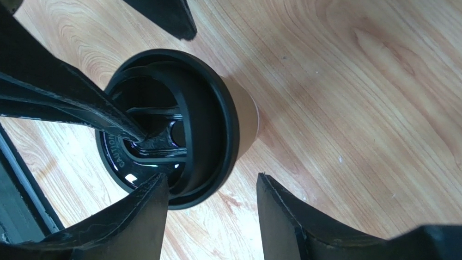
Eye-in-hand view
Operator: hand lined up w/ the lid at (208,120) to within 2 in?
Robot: Yes
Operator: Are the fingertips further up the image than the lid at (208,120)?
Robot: No
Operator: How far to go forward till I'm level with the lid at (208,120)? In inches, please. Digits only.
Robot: 0.8
